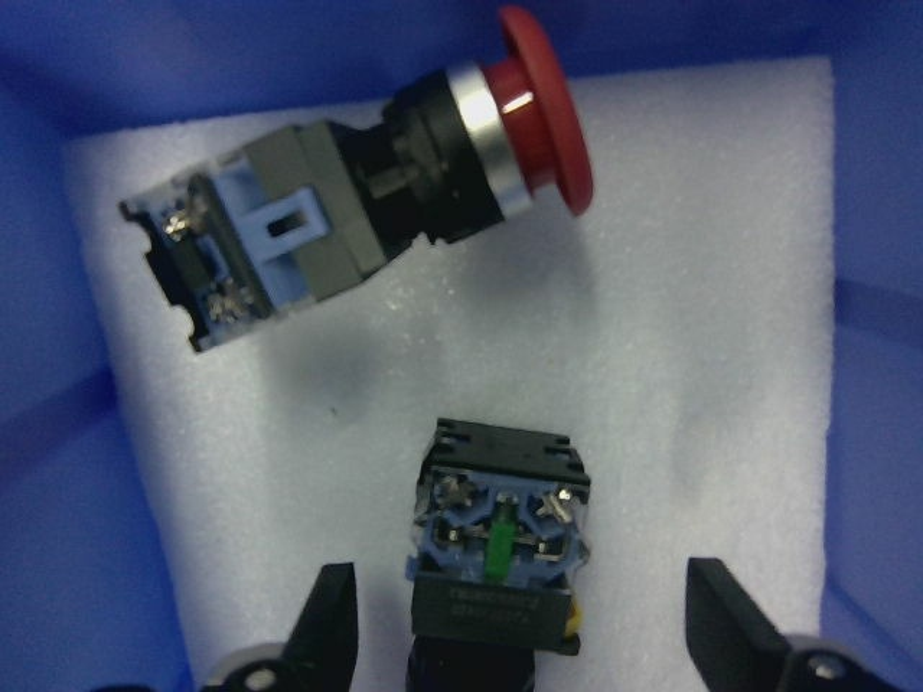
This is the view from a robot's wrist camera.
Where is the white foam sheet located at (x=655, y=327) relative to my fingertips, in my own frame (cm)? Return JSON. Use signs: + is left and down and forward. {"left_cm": -3.3, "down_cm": -6.2, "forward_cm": 0.7}
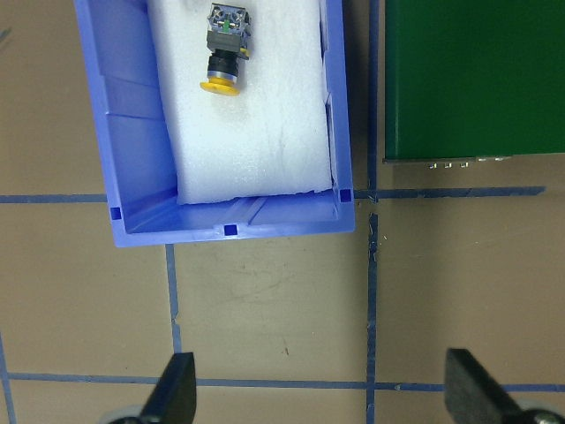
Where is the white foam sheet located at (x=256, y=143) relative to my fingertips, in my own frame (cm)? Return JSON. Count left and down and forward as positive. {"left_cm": 4.4, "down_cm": -9.9, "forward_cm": 27.3}
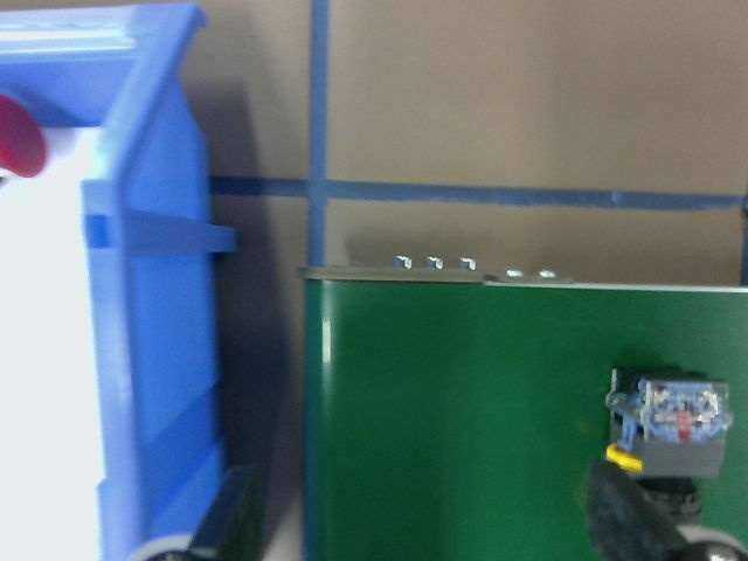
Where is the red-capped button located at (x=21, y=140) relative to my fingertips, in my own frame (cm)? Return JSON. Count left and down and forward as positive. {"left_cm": 17.5, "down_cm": -11.2, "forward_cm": 9.7}
